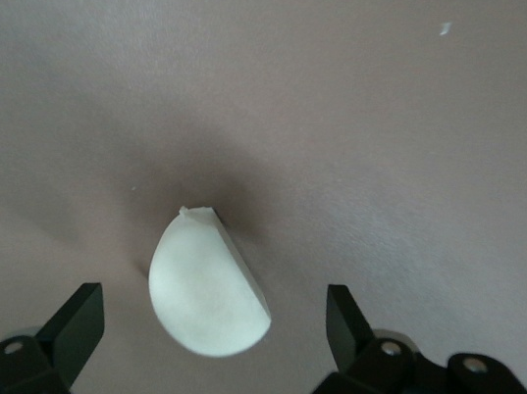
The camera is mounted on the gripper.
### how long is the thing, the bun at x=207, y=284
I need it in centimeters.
6.5 centimeters.

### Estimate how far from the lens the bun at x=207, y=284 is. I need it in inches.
6.5 inches.

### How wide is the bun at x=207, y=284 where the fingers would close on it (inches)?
1.8 inches.

